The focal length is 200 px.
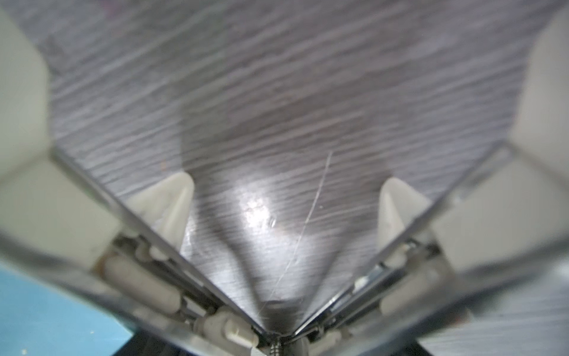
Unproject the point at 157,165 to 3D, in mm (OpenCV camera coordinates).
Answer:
(-39, -5, 68)

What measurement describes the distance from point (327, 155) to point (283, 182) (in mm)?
17

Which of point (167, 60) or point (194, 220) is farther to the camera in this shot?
point (194, 220)

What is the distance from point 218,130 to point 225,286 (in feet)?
0.243

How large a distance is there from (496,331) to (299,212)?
129 millimetres

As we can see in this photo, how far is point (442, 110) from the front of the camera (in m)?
0.056

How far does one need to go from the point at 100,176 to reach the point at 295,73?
0.074 metres

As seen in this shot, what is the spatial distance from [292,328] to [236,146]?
0.344 feet

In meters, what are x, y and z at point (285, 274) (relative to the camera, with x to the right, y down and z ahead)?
(0.007, 0.041, 0.093)

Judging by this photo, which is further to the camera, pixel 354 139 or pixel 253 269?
pixel 253 269

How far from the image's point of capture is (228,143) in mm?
63

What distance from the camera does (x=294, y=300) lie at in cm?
10.2

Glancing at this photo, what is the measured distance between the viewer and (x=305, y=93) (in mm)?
55

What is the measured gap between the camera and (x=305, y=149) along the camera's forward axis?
0.063 m

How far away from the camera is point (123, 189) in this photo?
74 mm

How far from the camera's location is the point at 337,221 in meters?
0.076

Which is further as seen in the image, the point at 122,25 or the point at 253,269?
the point at 253,269

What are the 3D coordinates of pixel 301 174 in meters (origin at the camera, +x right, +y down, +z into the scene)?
(0.010, -0.002, 0.067)

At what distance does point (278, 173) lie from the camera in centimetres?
6.8

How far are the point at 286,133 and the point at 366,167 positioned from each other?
1.12 inches

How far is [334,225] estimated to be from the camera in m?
0.077
